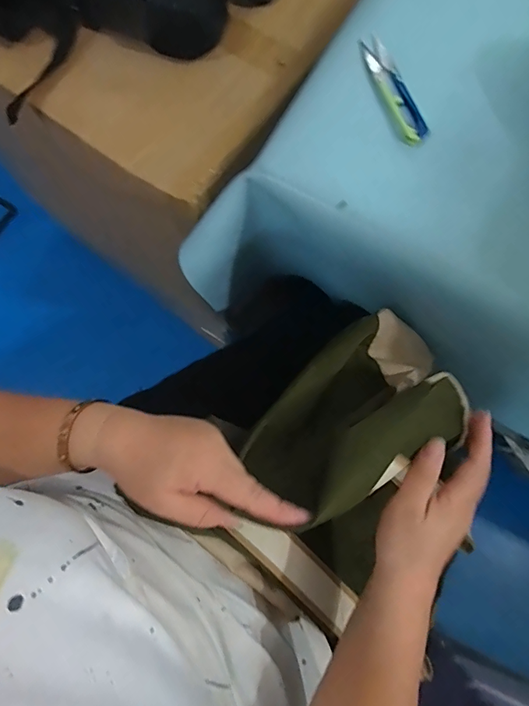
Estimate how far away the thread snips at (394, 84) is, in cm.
39.4
